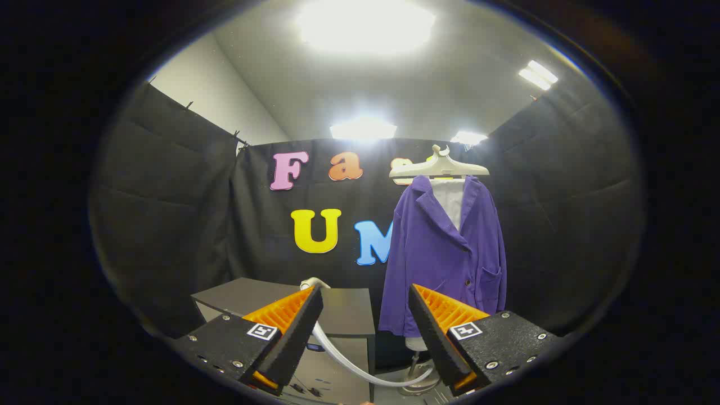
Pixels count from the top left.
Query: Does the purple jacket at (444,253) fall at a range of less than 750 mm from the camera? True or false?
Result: True.
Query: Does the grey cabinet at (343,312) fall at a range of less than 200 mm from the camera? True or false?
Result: False.
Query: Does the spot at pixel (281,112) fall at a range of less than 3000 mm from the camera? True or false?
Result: True.
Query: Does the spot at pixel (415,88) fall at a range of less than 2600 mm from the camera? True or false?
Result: True.
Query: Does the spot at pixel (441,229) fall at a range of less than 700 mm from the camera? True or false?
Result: True.
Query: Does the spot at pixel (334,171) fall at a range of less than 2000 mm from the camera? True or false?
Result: True.
